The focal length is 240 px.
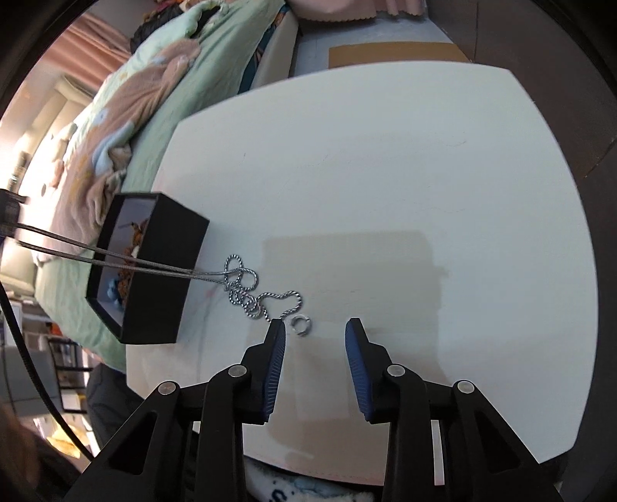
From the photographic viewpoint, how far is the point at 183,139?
23.8 centimetres

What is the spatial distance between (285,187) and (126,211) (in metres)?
0.171

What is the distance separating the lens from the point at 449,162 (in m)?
0.131

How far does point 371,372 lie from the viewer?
75 millimetres

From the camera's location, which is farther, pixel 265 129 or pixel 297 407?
pixel 265 129

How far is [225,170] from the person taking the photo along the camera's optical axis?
195 millimetres

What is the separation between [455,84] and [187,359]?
33.6 centimetres

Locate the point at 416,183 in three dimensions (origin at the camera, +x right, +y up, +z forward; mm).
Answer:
(68, 54, 137)

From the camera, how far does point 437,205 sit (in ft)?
0.426

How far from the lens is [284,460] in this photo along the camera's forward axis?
122mm

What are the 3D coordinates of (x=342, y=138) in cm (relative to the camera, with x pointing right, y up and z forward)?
(2.3, 9.8, 16.2)

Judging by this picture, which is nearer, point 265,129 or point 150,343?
point 150,343

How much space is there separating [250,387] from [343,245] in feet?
0.329

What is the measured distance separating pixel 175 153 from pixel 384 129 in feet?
0.797

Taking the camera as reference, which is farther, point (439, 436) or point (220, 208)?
point (220, 208)

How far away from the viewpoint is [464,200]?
12.4 centimetres

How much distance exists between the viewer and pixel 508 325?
0.100 metres

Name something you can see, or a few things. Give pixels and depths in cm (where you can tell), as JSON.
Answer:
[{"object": "small silver ring", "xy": [301, 325]}, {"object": "open black box", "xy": [168, 241], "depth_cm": 15.2}]
